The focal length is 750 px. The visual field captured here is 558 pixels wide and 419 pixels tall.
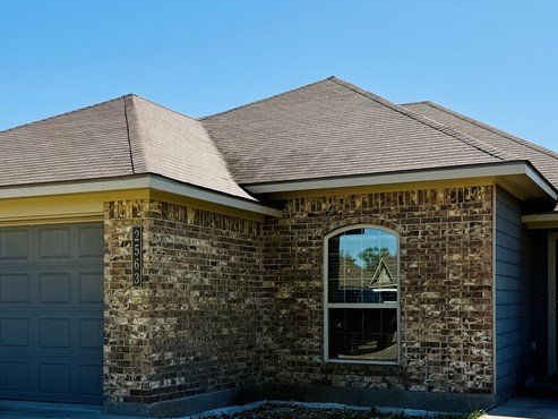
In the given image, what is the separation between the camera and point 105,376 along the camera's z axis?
31.7 ft

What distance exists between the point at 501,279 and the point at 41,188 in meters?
6.68

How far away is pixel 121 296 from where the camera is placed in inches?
378

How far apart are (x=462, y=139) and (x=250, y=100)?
19.1ft

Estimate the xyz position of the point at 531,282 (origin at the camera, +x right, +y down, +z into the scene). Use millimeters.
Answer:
(4640, 1367, 13988)

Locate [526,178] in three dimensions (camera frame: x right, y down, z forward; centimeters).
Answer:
(344, -41, 1074)

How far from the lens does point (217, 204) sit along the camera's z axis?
35.1 feet

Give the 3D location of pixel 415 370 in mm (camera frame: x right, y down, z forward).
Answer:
(1974, 2331, 10715)

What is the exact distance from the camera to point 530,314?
13891 millimetres

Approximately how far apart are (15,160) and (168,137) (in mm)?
2440

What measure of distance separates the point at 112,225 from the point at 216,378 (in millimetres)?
2791

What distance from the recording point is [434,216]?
10794mm

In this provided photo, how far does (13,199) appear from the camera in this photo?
10556 millimetres

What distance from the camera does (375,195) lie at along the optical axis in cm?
1121

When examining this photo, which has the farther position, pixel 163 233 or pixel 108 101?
pixel 108 101

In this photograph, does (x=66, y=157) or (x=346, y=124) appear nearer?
(x=66, y=157)

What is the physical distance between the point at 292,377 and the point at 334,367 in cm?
75

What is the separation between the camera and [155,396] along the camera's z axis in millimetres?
9536

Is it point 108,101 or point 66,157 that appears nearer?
point 66,157

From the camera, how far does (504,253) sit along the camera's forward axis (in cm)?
1138

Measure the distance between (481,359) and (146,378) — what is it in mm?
4612
